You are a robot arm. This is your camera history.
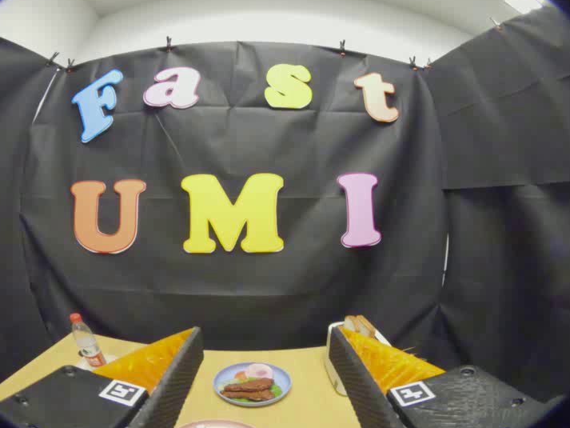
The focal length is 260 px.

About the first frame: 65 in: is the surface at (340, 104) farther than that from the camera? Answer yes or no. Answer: no
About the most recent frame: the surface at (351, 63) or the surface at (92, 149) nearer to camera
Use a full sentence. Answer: Between the surface at (351, 63) and the surface at (92, 149), the one more in the foreground is the surface at (92, 149).
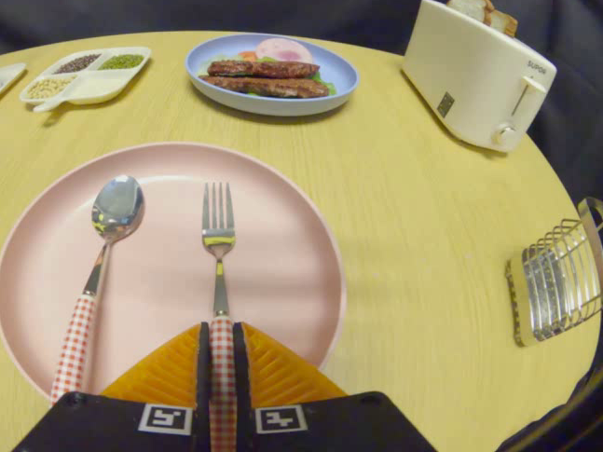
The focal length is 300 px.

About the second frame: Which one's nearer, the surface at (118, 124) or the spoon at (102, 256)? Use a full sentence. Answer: The surface at (118, 124) and the spoon at (102, 256) differ in depth, and the closer of them is the spoon at (102, 256).
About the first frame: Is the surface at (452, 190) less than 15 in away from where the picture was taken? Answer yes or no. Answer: no
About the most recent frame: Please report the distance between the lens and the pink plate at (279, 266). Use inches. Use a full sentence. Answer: The camera sees the pink plate at (279, 266) at a depth of 7.1 in.
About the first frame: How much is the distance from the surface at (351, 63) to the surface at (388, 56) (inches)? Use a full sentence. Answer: Going straight from the surface at (351, 63) to the surface at (388, 56) covers 9.7 in.
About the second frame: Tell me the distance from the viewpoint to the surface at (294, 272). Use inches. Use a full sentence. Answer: The surface at (294, 272) sits 7.0 in from the camera.
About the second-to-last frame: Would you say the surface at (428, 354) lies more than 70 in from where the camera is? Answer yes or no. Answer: no
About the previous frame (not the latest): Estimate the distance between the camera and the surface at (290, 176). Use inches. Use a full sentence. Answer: The surface at (290, 176) is at a depth of 35.6 in.
